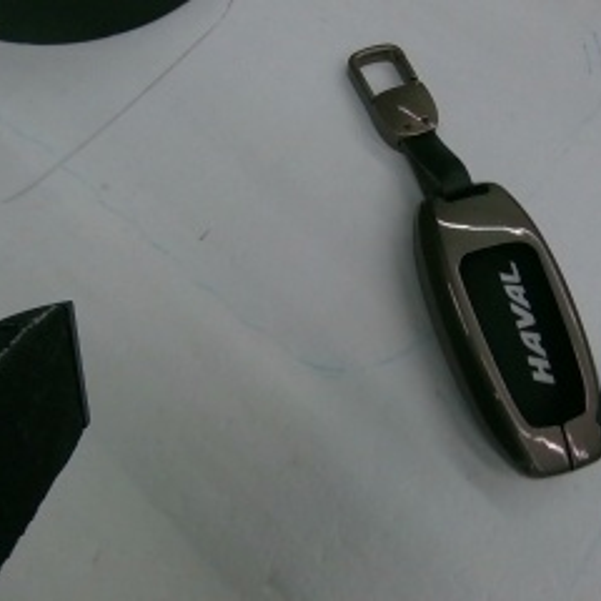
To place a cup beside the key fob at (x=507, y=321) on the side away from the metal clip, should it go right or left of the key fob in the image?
right
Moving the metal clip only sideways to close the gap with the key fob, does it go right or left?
right
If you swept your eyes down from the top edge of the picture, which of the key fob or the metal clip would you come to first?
the metal clip
